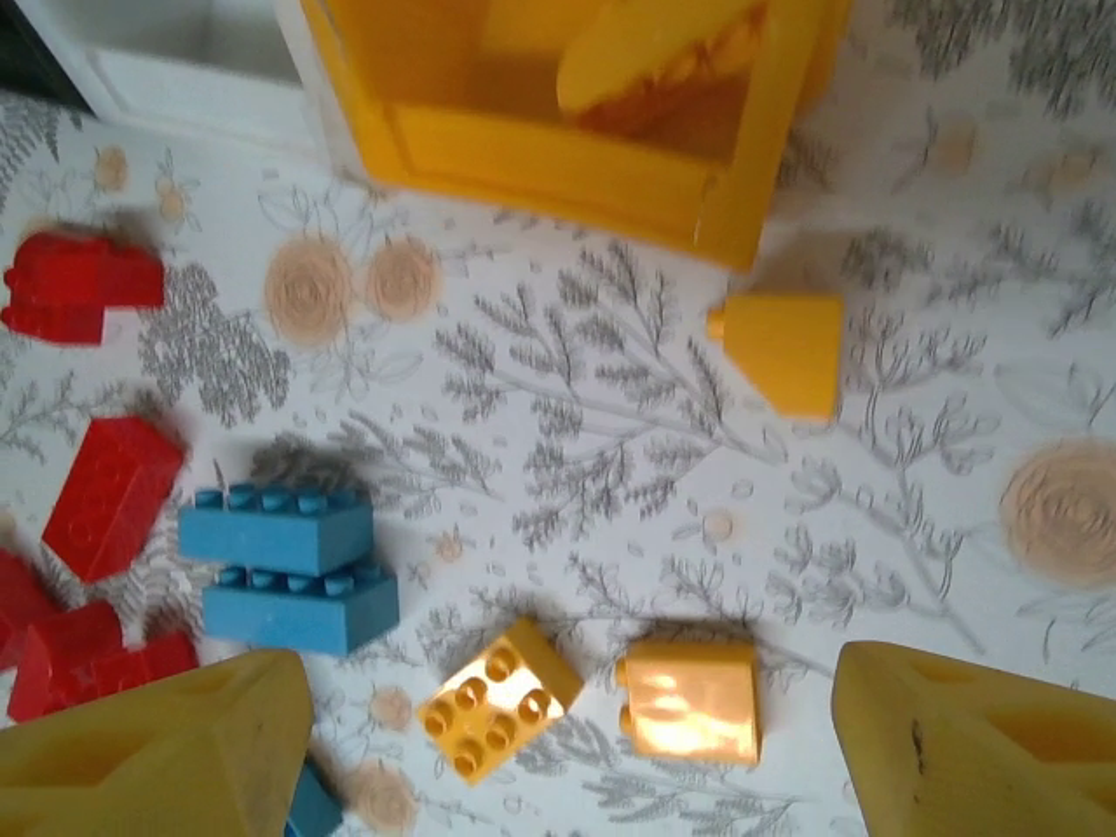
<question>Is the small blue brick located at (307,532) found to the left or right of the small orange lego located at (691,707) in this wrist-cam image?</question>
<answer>left</answer>
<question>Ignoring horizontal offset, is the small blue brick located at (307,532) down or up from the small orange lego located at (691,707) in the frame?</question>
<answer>up</answer>
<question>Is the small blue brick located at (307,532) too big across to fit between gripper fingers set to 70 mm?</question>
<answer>no</answer>
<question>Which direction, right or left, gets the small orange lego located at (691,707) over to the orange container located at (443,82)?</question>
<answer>left</answer>
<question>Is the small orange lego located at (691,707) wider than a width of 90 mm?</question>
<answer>no</answer>
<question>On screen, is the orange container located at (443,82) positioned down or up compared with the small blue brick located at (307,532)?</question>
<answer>up</answer>
